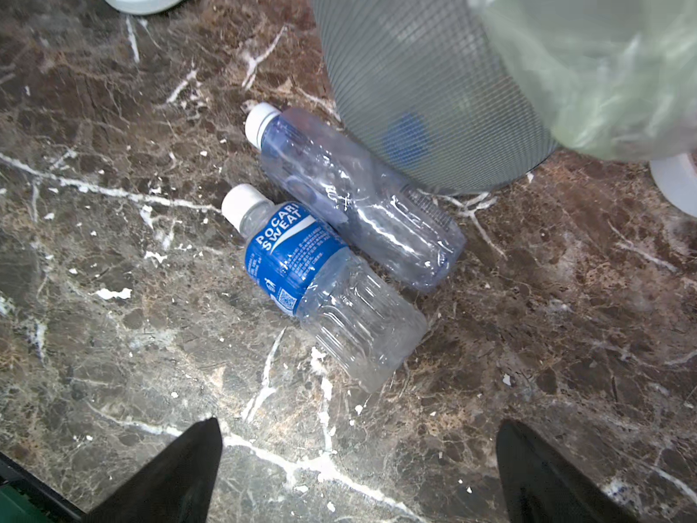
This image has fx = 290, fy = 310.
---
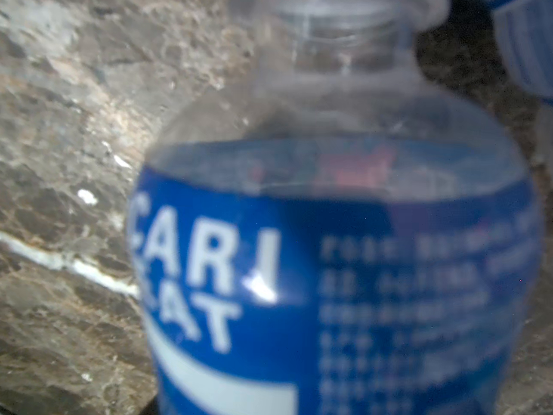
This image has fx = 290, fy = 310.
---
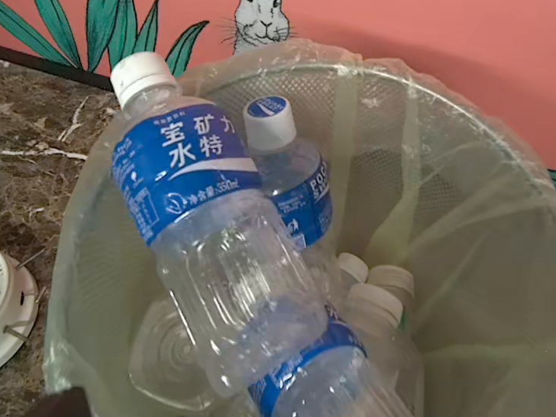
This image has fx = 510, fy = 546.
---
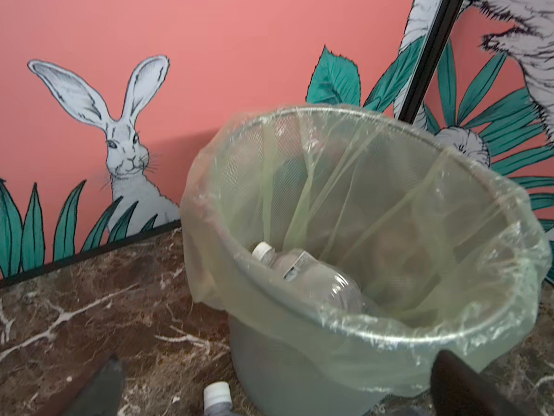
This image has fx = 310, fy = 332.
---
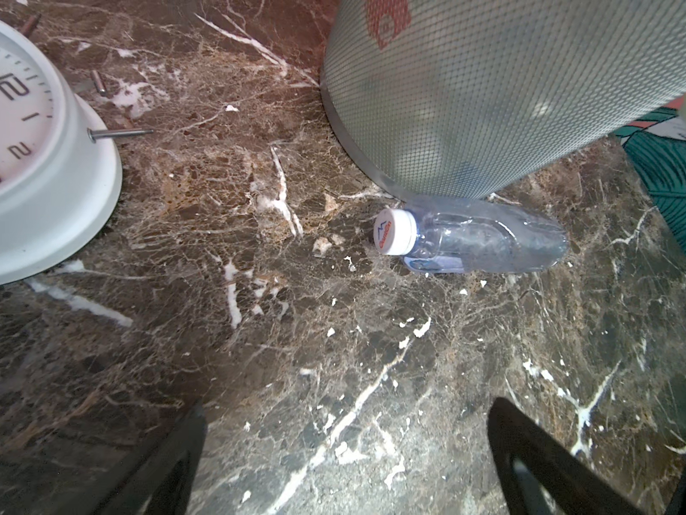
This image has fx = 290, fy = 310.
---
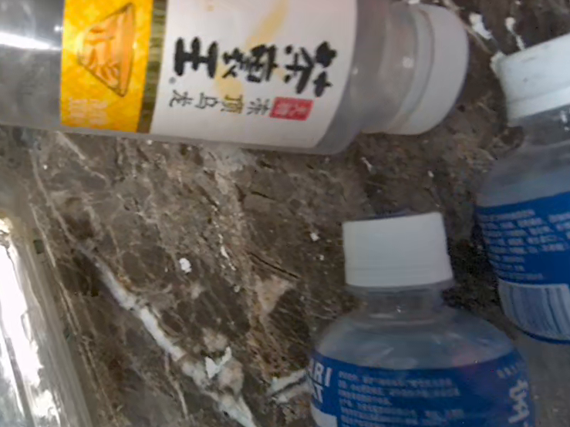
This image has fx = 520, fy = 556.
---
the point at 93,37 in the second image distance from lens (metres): 0.081
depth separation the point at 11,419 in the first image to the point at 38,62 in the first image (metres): 0.063
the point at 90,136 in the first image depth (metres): 0.281
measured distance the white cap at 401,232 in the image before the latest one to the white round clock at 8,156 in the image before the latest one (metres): 0.201
